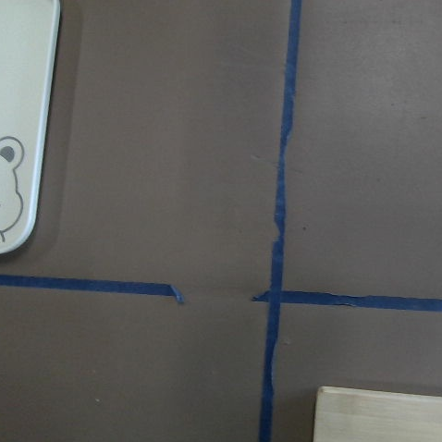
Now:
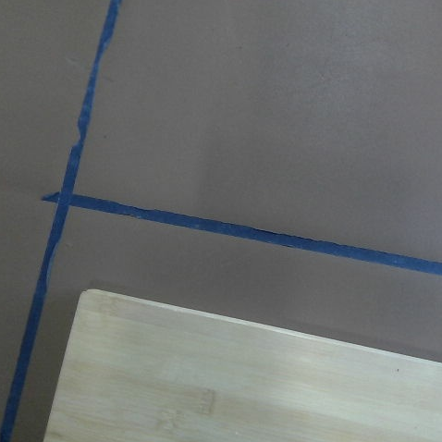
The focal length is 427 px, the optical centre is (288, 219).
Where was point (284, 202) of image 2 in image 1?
out of view
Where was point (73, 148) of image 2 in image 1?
[275, 244]
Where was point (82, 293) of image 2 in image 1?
[319, 394]
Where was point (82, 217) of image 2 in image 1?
[296, 313]
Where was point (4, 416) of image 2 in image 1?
out of view
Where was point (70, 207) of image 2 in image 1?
[282, 304]
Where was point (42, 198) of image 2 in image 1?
[252, 299]
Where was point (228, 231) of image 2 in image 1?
out of view
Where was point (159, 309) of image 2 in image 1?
[401, 402]
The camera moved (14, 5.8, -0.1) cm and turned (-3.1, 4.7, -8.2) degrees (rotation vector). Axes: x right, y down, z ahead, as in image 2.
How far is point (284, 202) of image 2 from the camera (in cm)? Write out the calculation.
Match in image 1: out of view, so can't triangulate
Depth ~ 35.8 cm
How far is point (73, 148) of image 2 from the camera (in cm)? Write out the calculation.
Match in image 1: (275, 244)
Lens distortion: small
Corrected for the turn = (275, 244) rotated by (3.1, -4.7, 8.2) degrees = (238, 216)
Parallax in x = 238 - 73 = 165 px
Pixels from centre = 238 - 288 = -50 px
Depth = (focal length * move right - pixels from centre * move ahead) / parallax = (427 * 14 - (-50) * (-0.1)) / 165 = (5978 - 5) / 165 = 5973 / 165 = 36.2 cm
